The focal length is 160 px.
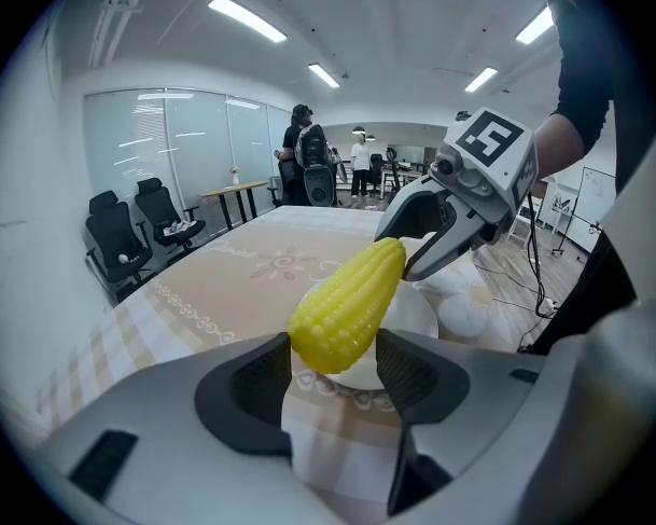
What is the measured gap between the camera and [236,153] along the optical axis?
6.998 ft

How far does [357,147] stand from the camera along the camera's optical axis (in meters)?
3.305

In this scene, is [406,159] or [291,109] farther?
[406,159]

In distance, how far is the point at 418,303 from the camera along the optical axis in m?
0.182

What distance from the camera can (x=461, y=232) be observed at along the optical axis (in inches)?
5.09

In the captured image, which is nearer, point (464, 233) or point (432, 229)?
point (464, 233)

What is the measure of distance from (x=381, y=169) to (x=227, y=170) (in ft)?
11.497

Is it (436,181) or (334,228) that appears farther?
(334,228)

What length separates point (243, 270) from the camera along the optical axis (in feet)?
0.892

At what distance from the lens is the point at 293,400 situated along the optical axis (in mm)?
115

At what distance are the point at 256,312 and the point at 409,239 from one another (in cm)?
33.8

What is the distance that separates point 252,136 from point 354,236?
3.207 metres

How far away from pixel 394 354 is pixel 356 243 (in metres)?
0.285

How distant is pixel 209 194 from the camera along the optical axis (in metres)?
1.592

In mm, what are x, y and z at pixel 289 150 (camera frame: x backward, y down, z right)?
(-1506, -1195, -418)

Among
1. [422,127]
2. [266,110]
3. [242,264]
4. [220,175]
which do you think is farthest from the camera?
[422,127]

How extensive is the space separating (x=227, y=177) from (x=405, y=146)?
4926mm

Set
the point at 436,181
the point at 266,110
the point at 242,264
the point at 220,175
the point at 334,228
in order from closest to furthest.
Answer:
the point at 436,181 < the point at 242,264 < the point at 334,228 < the point at 220,175 < the point at 266,110

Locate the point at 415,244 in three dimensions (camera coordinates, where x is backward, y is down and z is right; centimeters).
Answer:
(-33.4, -4.0, 19.3)

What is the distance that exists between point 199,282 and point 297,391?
0.794ft

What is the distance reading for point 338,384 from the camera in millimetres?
127

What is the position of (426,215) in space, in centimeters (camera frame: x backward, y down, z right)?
(-19.8, -6.4, 13.4)

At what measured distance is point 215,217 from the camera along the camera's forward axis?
7.064ft
